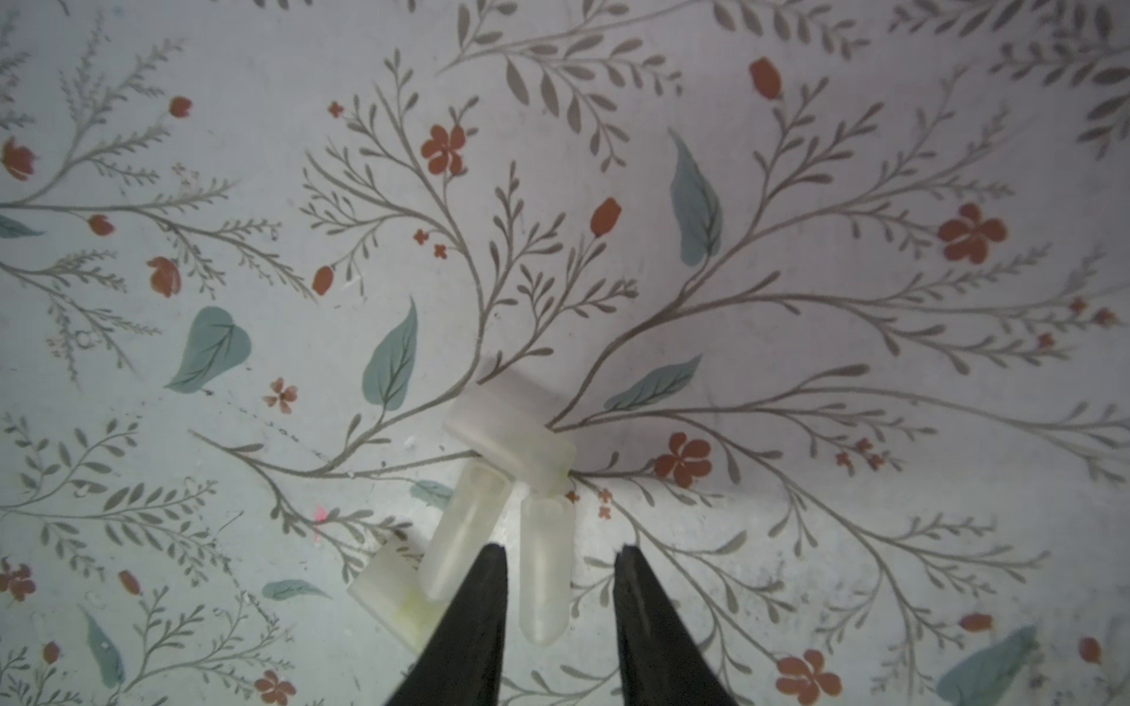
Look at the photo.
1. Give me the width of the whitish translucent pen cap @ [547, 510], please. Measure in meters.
It measures about 0.016m.
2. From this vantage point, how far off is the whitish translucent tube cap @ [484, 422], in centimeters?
It's roughly 11.6cm from the lens.
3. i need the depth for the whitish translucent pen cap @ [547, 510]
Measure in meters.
Somewhere near 0.118m.
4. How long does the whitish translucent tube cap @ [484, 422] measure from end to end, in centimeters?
3.8cm or so.
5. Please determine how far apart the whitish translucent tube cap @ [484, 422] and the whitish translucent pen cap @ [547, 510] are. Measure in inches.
Straight line: 1.2in.
